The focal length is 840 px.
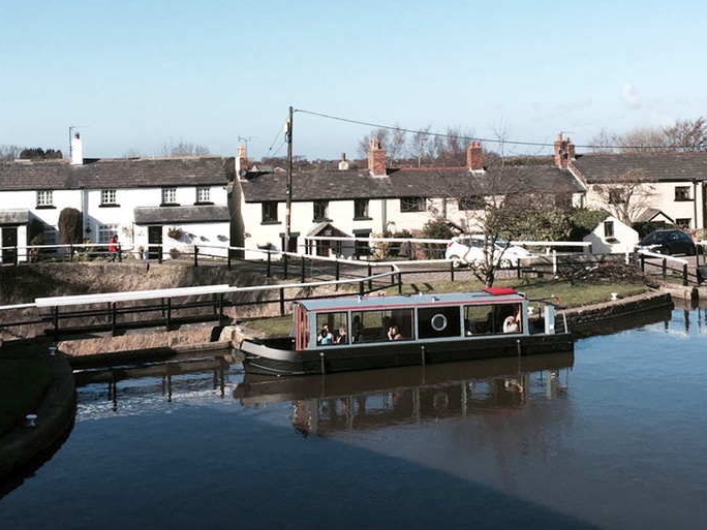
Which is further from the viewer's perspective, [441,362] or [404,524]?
[441,362]

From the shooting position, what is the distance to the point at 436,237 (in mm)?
41988

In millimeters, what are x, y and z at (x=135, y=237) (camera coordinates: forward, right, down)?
(42242, -10806, -1388)

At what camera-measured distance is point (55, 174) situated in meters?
43.9

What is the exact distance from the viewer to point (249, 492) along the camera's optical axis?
1267 centimetres

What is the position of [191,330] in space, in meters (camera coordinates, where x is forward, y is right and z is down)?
(23.36, -4.46, 1.80)

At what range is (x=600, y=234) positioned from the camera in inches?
1588

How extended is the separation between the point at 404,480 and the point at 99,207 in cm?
3385

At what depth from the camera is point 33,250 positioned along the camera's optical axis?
38.2 metres

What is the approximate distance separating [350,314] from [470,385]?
324 centimetres

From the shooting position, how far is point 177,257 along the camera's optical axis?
124 feet

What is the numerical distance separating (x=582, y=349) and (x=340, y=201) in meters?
24.4

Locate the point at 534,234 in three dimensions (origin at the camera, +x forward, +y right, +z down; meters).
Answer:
(38.68, 8.43, -1.44)

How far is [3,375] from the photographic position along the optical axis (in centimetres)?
1672

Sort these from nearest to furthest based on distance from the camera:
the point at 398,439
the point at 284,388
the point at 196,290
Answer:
the point at 398,439
the point at 284,388
the point at 196,290

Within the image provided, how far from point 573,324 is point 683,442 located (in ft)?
37.2

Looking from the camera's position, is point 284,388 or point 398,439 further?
point 284,388

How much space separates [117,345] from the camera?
876 inches

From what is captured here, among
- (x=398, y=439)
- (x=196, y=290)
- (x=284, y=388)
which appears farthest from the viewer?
(x=196, y=290)

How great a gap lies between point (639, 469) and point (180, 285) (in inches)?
869

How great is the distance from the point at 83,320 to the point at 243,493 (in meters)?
20.7

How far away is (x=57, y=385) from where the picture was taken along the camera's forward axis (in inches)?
690

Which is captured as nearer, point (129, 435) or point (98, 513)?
point (98, 513)
